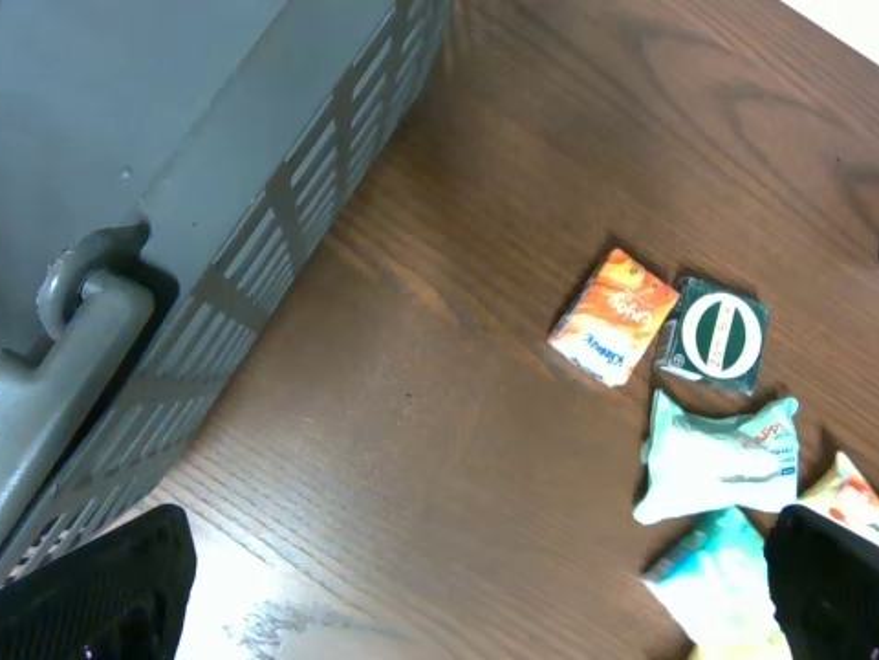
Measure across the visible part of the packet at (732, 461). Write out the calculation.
Physical span: about 10.0 cm
Edge pixels: (643, 456), (798, 465)
Apparent span = sqrt((798 - 643)^2 + (465 - 456)^2) = 155 px
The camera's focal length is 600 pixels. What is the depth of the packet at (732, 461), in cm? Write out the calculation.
Distance from the camera = focal length * physical span / apparent span = 600 * 10.0 / 155 = 38.7 cm
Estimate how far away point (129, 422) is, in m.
0.179
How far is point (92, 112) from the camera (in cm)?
34.6
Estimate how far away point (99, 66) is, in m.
0.350
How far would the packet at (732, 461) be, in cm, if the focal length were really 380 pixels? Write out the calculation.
Distance from the camera = focal length * physical span / apparent span = 380 * 10.0 / 155 = 24.5 cm
